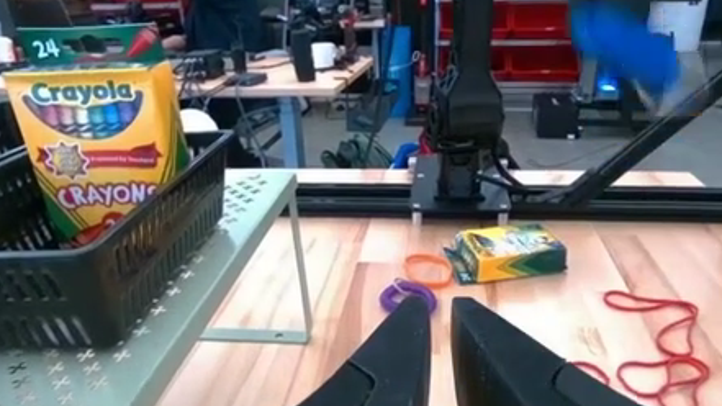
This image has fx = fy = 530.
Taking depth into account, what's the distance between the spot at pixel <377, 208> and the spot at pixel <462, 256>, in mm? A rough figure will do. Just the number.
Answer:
161
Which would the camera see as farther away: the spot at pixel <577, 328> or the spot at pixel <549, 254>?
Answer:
spot at pixel <549, 254>
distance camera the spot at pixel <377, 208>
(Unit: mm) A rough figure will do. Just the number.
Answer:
681
